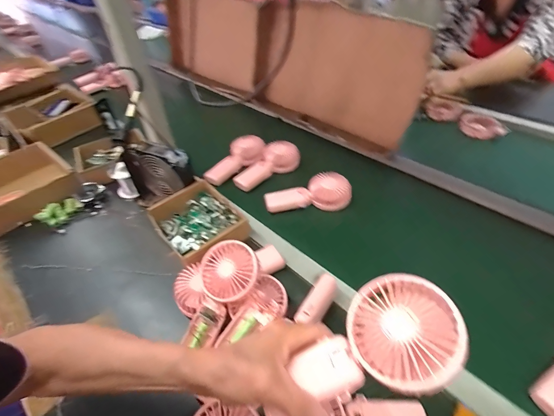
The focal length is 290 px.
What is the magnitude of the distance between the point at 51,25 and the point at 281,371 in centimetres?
225.8

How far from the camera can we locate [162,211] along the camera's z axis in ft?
1.918

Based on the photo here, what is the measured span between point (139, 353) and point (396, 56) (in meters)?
0.768

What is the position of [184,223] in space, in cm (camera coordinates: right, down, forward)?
(-18.8, 3.1, 59.1)

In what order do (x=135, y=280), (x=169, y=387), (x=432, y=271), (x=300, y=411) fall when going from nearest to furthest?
(x=300, y=411) < (x=169, y=387) < (x=135, y=280) < (x=432, y=271)

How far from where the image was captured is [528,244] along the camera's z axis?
2.124 ft

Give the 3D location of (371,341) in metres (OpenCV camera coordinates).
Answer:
(0.079, 0.112, 0.245)

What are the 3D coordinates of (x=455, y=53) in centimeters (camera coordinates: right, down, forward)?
(66.8, -57.8, 109.2)

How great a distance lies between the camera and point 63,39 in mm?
1766

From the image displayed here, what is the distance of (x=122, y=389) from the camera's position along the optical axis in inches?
11.78

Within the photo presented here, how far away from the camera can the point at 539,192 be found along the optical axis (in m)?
0.951

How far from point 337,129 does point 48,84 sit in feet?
3.651

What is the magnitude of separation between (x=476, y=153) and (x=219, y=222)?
2.815ft

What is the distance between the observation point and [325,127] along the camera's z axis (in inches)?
33.22

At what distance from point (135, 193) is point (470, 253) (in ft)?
2.650

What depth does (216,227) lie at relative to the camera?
57.1cm

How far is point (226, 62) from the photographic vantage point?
4.413ft

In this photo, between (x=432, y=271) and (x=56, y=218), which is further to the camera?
(x=432, y=271)

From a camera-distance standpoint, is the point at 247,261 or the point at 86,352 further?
the point at 247,261

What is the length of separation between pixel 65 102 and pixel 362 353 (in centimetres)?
103.7

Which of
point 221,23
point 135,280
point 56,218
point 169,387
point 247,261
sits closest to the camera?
point 169,387

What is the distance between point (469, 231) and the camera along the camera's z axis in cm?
70.1

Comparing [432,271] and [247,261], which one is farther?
[432,271]
